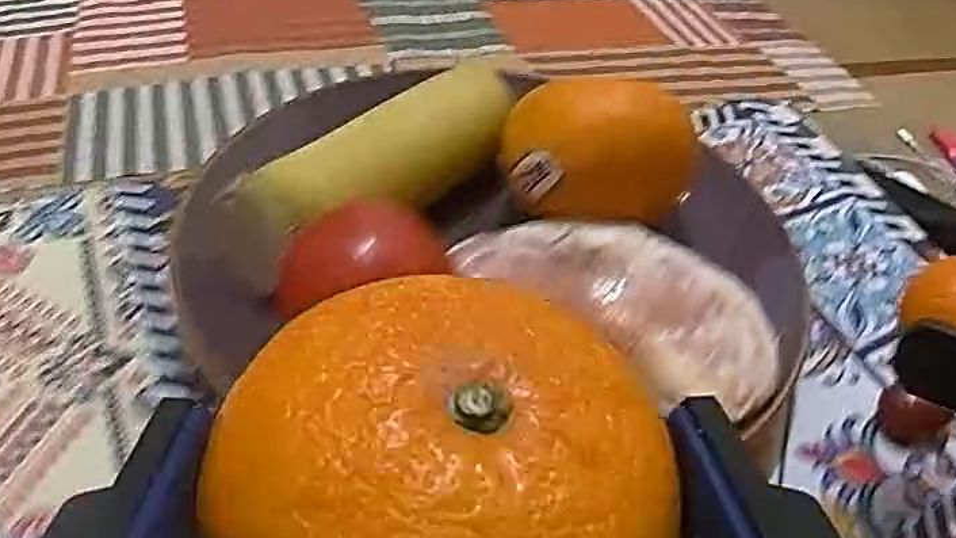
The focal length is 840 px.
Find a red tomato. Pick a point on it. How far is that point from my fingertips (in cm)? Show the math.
Where the fingertips would meet: at (442, 414), depth ≈ 13.1 cm
Red tomato: at (355, 244), depth ≈ 20.2 cm
Ahead = object depth - fingertip depth = 20.2 - 13.1 = 7.1 cm
Right of the fingertips ≈ -2.1 cm
Down from the fingertips ≈ -2.3 cm
Straight-line distance = √(ahead² + right² + down²) = √(7.1² + (-2.1)² + (-2.3)²) = 7.8 cm
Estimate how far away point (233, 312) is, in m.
0.228
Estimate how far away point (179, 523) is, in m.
0.090
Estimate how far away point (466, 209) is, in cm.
28.3
